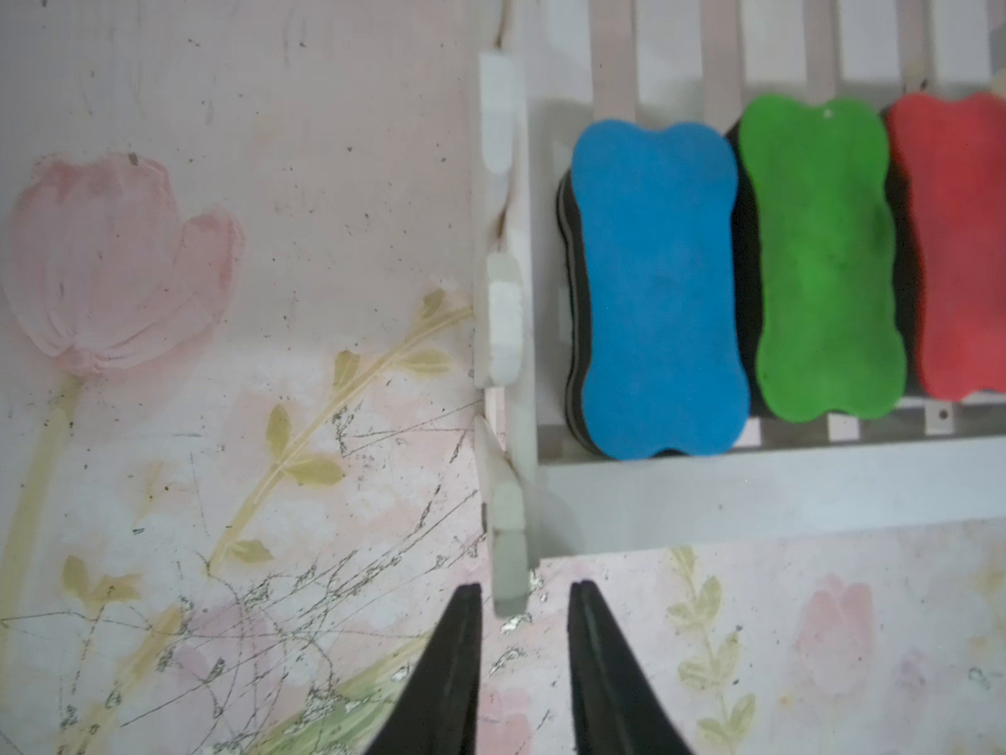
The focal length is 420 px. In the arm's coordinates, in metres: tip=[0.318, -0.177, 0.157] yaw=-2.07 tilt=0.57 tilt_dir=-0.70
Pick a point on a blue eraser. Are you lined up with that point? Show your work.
Blue eraser: pixel (656, 288)
Spot straight below the gripper: (526, 607)
Gap right in the picture ≈ 0.028 m
Gap up in the picture ≈ 0.066 m
Picture right, in the arm's axes = (cos(yaw), sin(yaw)) = (cos(-2.07), sin(-2.07)) = (-0.479, -0.878)
Picture up, in the arm's axes = (-sin(yaw), cos(yaw)) = (0.878, -0.479)
Move = gap right * picture right + gap up * picture up = 0.028 * (-0.479, -0.878) + 0.066 * (0.878, -0.479) = (0.045, -0.056) m
Goal = tip + move = (0.318, -0.177) + (0.045, -0.056) = (0.363, -0.233) m
Length of the move = sqrt(0.045^2 + (-0.056)^2) = 0.072 m
Lined up (within 0.02 m)? 0.072 >= 0.02, so no
